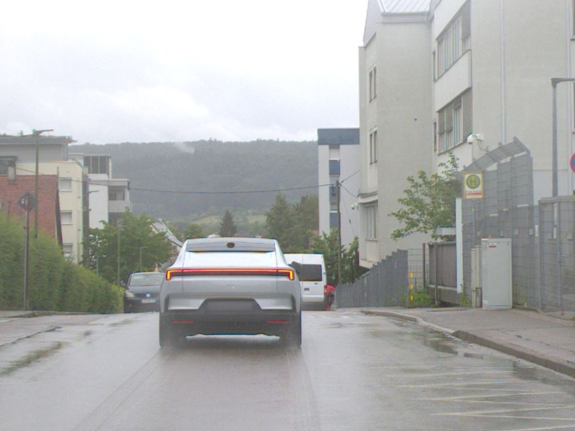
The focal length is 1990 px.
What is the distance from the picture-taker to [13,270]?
56.5 m

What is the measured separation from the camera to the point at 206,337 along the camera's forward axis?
26.8 meters

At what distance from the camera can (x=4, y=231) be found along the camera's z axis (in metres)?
54.5

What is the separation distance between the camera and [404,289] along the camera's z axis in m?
79.2

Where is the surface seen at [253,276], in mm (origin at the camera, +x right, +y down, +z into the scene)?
(-456, 807, 26284)

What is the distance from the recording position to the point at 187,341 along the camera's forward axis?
2655 centimetres

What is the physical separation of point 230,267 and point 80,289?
54.0m

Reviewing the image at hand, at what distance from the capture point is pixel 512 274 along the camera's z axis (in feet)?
138

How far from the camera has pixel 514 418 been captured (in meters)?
16.2

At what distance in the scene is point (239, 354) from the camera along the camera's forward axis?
26240mm

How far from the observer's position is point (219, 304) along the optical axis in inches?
1036

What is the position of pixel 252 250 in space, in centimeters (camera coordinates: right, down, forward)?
(-47, 48, 2711)

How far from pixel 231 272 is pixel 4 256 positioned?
2858cm

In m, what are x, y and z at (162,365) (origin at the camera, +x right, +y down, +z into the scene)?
(-1.46, 1.75, 23.35)
